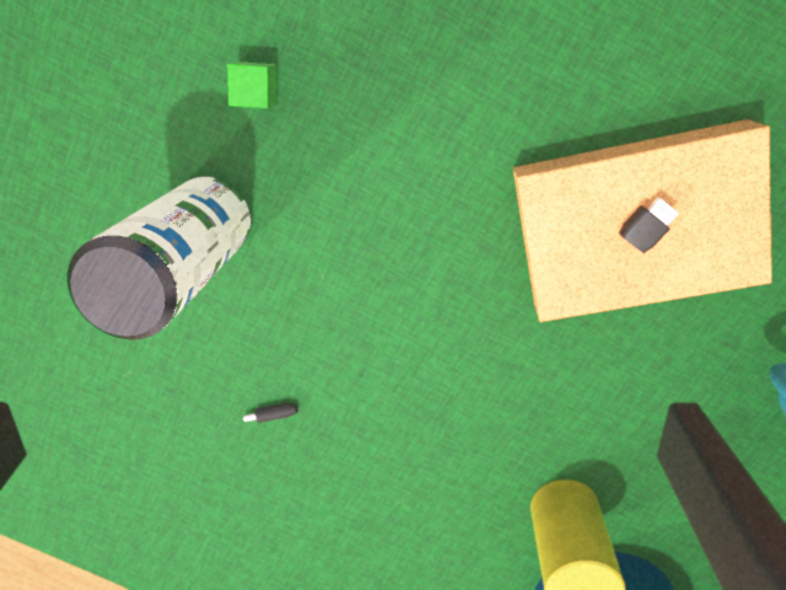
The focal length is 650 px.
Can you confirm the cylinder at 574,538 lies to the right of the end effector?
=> yep
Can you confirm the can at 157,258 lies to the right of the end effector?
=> nope
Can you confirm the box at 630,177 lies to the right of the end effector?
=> yep
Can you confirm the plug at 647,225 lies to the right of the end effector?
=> yep
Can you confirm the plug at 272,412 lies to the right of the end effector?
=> nope
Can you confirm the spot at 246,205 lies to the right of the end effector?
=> nope
